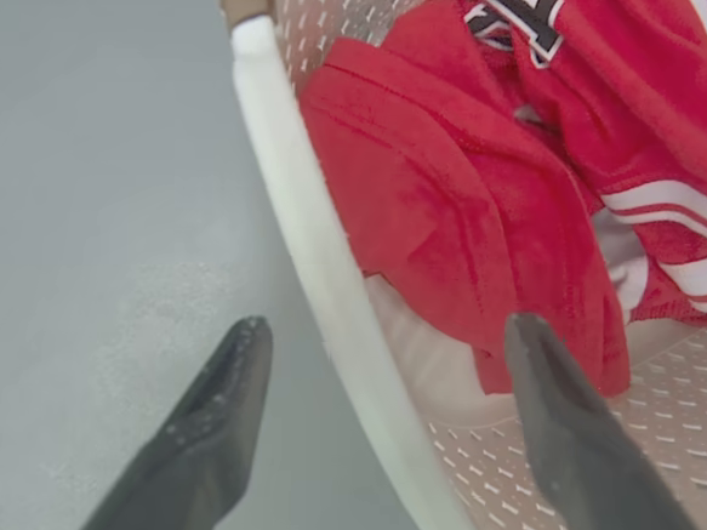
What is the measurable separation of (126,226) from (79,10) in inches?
4.03

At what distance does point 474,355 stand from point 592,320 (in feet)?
0.182

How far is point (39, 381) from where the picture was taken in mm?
268

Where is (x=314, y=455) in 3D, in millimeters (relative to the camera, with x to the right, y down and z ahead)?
(-18, 90, 278)

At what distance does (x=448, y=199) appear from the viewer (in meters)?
0.220

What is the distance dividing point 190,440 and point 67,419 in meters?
0.217

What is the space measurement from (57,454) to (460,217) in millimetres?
201

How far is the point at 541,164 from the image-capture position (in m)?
0.219

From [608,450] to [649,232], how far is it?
0.190 meters

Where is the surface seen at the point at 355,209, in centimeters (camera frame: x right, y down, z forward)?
(0.2, -2.1, 22.5)

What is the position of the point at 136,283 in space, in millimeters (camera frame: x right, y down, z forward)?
(-97, 8, 276)

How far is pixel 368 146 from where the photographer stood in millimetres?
220

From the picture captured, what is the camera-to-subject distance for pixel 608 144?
0.224m

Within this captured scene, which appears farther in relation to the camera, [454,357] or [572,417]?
[454,357]

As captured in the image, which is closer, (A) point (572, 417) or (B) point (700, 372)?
(A) point (572, 417)

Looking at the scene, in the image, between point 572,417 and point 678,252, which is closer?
point 572,417

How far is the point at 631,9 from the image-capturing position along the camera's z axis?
0.698 feet

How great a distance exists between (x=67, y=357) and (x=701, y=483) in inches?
10.35

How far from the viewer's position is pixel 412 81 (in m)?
0.217

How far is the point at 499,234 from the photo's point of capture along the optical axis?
222mm

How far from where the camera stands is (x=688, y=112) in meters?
0.207
